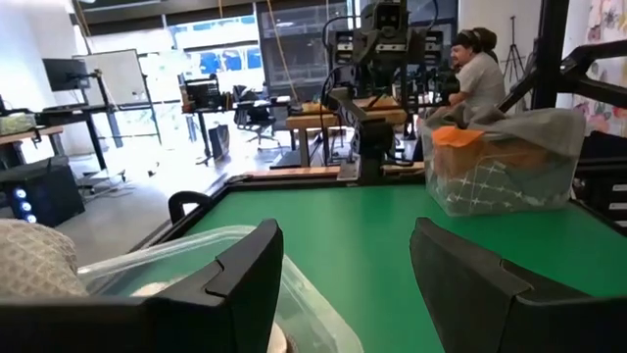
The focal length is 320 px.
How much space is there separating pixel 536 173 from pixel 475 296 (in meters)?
0.678

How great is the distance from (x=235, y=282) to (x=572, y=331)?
56 millimetres

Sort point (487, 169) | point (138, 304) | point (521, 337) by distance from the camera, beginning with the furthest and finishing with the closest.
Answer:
point (487, 169), point (521, 337), point (138, 304)

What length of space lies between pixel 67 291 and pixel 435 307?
220mm

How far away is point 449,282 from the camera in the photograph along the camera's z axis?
0.079 m

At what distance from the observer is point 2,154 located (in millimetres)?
3193

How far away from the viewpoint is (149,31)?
455.4cm

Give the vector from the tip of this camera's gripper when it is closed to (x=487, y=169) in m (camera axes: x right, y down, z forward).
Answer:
(0.324, -0.040, 0.507)

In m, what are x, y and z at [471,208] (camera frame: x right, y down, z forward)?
(0.310, 0.057, 0.631)

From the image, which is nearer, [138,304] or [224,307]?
[138,304]

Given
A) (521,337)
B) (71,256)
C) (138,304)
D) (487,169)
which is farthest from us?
(487,169)

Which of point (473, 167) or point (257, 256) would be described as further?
point (473, 167)

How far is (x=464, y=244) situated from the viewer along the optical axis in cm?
8.3

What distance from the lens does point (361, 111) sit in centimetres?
71.8

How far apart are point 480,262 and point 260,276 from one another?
0.168 feet

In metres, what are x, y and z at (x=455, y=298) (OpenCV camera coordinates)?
(0.034, 0.029, 0.077)

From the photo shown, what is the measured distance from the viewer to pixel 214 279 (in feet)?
0.211

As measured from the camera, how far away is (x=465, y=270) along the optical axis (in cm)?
7.2

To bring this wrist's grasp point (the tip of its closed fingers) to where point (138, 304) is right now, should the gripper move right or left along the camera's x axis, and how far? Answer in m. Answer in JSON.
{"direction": "left", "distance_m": 0.030}

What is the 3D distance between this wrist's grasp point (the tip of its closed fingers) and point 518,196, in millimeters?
655

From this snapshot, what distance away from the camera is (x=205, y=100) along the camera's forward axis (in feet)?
13.836

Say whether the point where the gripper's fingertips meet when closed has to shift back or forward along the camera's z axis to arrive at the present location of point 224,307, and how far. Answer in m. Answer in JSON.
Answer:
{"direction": "back", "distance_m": 0.053}

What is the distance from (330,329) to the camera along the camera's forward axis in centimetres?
18.0

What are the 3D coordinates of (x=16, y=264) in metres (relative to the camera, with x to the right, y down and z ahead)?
(-0.180, 0.051, 0.188)

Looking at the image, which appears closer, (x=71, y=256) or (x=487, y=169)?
(x=71, y=256)

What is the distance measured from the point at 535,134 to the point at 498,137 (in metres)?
0.067

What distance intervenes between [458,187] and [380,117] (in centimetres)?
22.4
